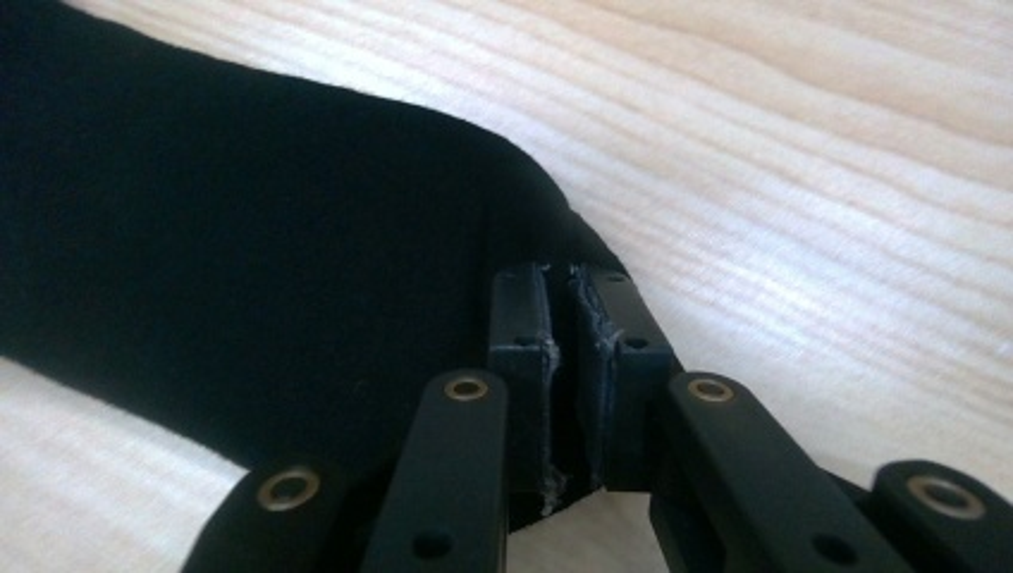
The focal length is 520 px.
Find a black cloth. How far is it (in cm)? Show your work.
Pixel: (266, 223)
Edges: (219, 450), (323, 87)
Span in pixels = sqrt((323 - 219)^2 + (450 - 87)^2) = 378 px
Physical span: about 8.2 cm
Distance from the camera = focal length * physical span / span in pixels = 520 * 8.2 / 378 = 11.3 cm
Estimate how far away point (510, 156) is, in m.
0.109
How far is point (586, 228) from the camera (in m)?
0.113
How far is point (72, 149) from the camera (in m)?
0.121
